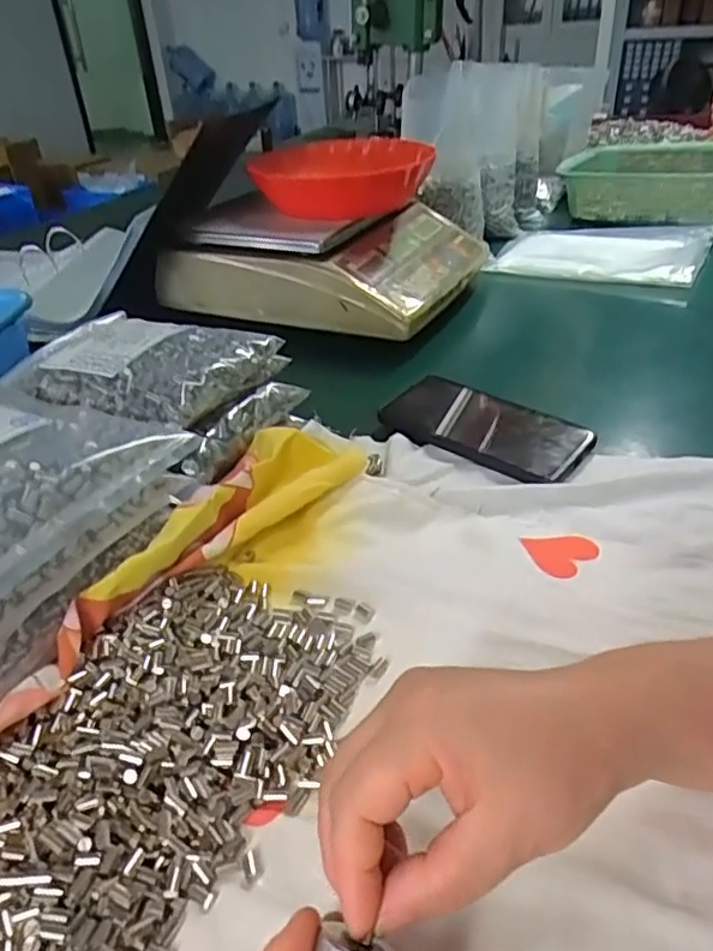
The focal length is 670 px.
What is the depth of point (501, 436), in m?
0.53
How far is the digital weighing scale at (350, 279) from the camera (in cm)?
81.9
